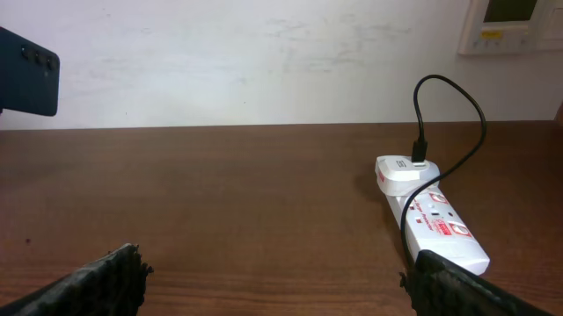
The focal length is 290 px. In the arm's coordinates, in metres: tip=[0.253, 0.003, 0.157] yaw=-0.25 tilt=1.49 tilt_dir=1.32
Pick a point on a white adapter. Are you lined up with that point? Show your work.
White adapter: pixel (438, 233)
Going straight down, the gripper lands: below the image
Offset right in the image ≈ 0.159 m
Offset up in the image ≈ 0.155 m
Image right, in the arm's axes = (cos(yaw), sin(yaw)) = (cos(-0.25), sin(-0.25)) = (0.969, -0.247)
Image up, in the arm's axes = (-sin(yaw), cos(yaw)) = (0.247, 0.969)
Move = offset right · image right + offset up · image up = 0.159 · (0.969, -0.247) + 0.155 · (0.247, 0.969) = (0.192, 0.111) m
Goal = tip + move = (0.253, 0.003) + (0.192, 0.111) = (0.445, 0.114) m
Distance to move = √(0.192² + 0.111²) = 0.222 m
Lined up (within 0.02 m)? 0.222 ≥ 0.02, so no
